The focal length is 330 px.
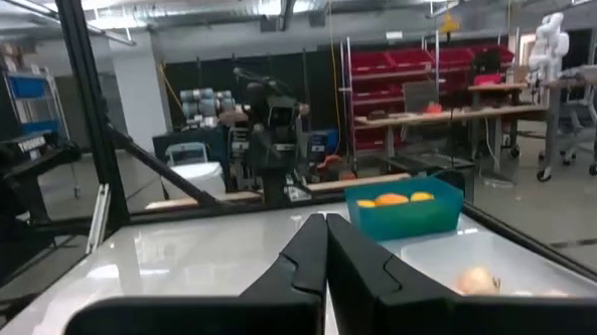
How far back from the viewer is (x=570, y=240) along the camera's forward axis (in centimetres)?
209.3

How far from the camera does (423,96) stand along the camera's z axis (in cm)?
376.2

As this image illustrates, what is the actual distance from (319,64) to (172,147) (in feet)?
6.80

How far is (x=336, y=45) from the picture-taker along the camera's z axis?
3.97m

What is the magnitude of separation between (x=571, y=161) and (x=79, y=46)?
448.7cm

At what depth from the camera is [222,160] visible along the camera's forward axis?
2755mm

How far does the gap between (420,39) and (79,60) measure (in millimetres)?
4044

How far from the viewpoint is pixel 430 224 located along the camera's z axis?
1.820 feet

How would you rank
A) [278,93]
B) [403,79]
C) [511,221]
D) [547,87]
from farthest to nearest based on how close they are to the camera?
[403,79], [547,87], [511,221], [278,93]

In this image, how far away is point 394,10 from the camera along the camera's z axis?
3.94 m

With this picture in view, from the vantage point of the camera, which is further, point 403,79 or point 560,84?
point 403,79

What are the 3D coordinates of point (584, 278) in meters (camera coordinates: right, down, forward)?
(0.344, 0.133, 0.389)

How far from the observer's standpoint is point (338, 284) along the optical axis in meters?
0.09

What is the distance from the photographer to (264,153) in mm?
568

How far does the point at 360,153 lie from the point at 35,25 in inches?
155.42

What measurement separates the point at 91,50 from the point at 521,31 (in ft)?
13.98

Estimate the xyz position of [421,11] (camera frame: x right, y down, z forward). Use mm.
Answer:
(1473, -1871, 3931)

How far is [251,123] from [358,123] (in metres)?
3.28

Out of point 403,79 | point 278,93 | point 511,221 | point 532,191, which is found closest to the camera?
point 278,93

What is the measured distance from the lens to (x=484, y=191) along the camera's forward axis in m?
3.16

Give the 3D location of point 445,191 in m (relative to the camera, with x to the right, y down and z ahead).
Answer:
(0.270, 0.044, 0.601)

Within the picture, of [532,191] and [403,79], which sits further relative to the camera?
[403,79]
